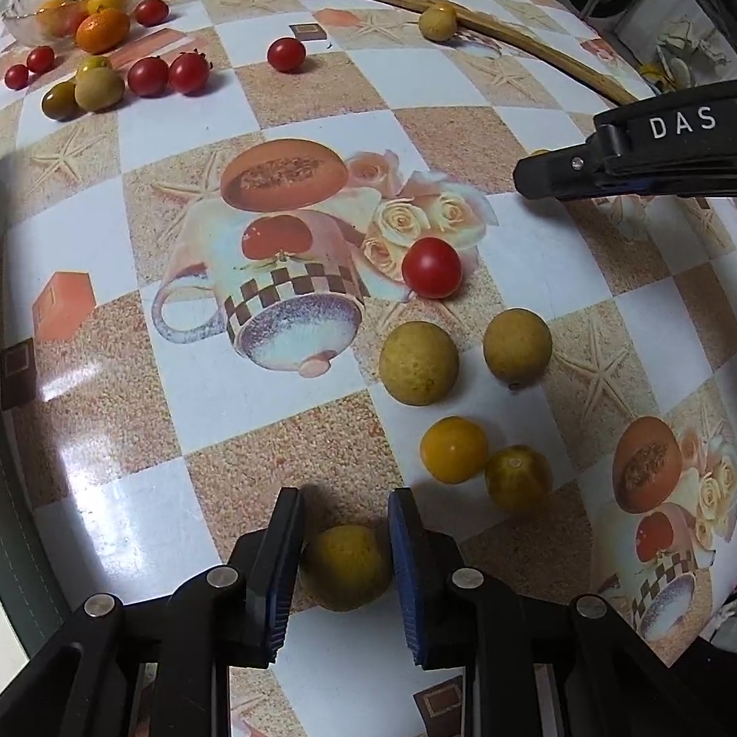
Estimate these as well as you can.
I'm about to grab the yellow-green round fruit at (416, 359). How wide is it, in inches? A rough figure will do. approx. 1 in
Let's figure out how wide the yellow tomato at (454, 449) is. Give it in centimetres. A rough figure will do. approx. 2 cm
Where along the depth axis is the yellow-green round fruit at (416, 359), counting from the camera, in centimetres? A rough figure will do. approx. 12 cm
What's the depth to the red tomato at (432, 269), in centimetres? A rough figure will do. approx. 13 cm
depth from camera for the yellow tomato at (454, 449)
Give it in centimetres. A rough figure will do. approx. 12 cm
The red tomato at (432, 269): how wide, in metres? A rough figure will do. approx. 0.02 m
